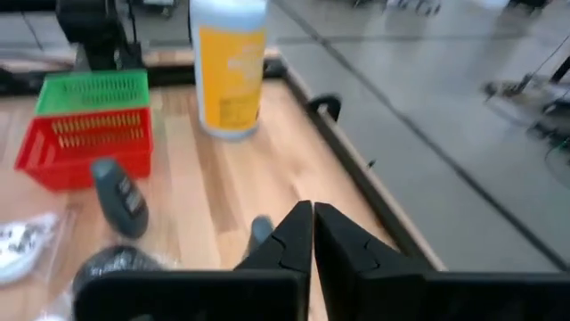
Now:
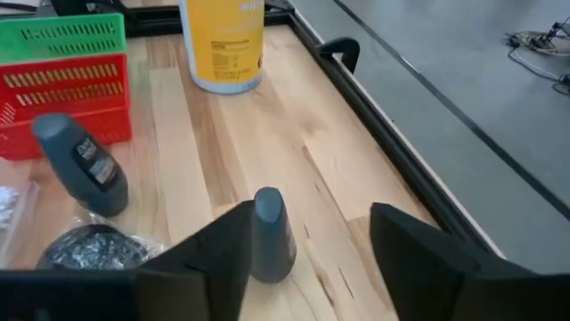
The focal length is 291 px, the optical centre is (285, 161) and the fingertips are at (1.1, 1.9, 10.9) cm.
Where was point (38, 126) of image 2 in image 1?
[94, 167]
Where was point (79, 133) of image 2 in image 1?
[121, 172]
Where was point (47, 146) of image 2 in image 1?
[98, 183]
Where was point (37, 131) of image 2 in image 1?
[93, 171]
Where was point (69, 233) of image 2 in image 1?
[101, 251]
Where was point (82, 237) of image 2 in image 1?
[112, 255]
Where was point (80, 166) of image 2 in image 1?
[120, 198]
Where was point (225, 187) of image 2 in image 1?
[227, 218]
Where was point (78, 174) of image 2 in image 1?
[117, 205]
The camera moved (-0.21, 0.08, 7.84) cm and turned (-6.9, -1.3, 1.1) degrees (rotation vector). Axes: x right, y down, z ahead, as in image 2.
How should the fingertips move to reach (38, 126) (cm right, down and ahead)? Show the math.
Same point in image 1: (94, 167)
Lens distortion: small
With the camera's turn undone = (94, 167) rotated by (6.9, 1.3, -1.1) degrees = (102, 136)
Shift in x = 102 - 38 = 64 px
Pixels from centre = 102 - 285 = -183 px
Depth = (focal length * move right - pixels from centre * move ahead) / shift = (291 * (-0.21) - (-183) * 7.84) / 64 = (-61.11 - (-1434.72)) / 64 = 1373.61 / 64 = 21.5 cm
Right of the camera ≈ -18.5 cm
Down from the camera ≈ -2.7 cm
From the fingertips = (right, down, depth) - fingertips = (-18.5, -2.7, 21.5) - (1.1, 1.9, 10.9) = (-19.6, -4.6, 10.6) cm
Between the fingers? no
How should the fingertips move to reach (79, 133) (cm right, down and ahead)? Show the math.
Same point in image 1: (121, 172)
Lens distortion: small
With the camera's turn undone = (121, 172) rotated by (6.9, 1.3, -1.1) degrees = (129, 140)
Shift in x = 129 - 79 = 50 px
Pixels from centre = 129 - 285 = -156 px
Depth = (focal length * move right - pixels from centre * move ahead) / shift = (291 * (-0.21) - (-156) * 7.84) / 50 = (-61.11 - (-1223.04)) / 50 = 1161.93 / 50 = 23.2 cm
Right of the camera ≈ -16.6 cm
Down from the camera ≈ -2.3 cm
From the fingertips = (right, down, depth) - fingertips = (-16.6, -2.3, 23.2) - (1.1, 1.9, 10.9) = (-17.7, -4.2, 12.3) cm
Between the fingers? no
